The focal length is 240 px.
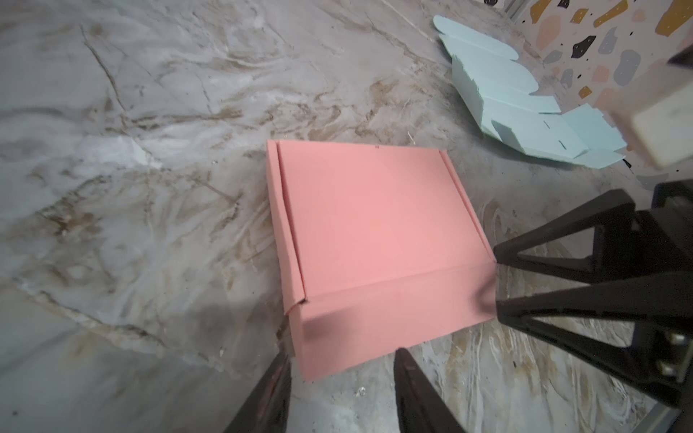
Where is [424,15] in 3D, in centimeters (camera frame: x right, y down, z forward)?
(14.7, -35.5, 43.6)

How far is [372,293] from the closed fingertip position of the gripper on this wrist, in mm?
50

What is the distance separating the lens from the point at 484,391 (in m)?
0.182

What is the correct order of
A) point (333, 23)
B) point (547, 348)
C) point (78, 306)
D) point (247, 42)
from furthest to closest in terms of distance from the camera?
1. point (333, 23)
2. point (247, 42)
3. point (547, 348)
4. point (78, 306)

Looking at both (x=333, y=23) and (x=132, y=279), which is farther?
(x=333, y=23)

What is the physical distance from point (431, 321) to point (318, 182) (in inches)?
4.34

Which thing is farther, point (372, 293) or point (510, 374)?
point (510, 374)

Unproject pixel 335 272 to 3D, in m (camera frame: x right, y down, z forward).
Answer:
(-0.004, 0.023, 0.136)

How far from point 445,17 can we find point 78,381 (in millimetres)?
652

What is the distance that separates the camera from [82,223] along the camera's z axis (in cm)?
14.4

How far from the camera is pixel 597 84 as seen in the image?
53.1 centimetres

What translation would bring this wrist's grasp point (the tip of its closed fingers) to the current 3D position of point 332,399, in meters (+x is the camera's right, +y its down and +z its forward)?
(-0.005, 0.047, 0.054)

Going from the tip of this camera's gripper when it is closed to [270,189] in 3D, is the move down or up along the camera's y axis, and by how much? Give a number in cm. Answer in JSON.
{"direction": "up", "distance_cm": 7.4}

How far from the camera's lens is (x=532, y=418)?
0.611ft

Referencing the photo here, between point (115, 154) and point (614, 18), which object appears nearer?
point (115, 154)

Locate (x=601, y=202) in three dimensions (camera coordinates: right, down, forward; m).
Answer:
(0.168, -0.015, 0.158)

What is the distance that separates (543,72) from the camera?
51.4 centimetres

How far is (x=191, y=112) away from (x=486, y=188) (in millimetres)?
307

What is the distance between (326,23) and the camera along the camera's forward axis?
31.9 cm

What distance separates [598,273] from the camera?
172 mm

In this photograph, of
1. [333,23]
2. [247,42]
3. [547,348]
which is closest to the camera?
[547,348]

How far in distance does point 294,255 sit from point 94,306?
110mm

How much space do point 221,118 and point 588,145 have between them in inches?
20.84

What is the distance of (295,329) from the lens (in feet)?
0.446

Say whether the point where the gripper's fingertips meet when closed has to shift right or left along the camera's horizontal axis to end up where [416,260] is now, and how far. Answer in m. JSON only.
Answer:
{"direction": "right", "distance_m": 0.049}

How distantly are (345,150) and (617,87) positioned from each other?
2.273 feet

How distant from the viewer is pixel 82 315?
127 mm
